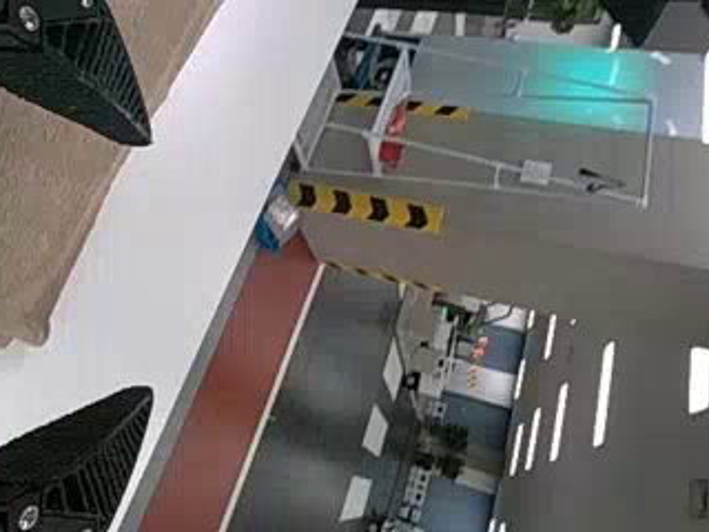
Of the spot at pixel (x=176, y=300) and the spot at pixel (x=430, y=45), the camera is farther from the spot at pixel (x=430, y=45).
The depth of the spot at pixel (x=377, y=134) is 2.0 m.
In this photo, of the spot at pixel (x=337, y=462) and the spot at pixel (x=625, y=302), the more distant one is the spot at pixel (x=337, y=462).
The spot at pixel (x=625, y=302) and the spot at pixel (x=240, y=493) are 2.4 m apart.
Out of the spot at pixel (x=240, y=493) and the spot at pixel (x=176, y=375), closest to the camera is the spot at pixel (x=176, y=375).
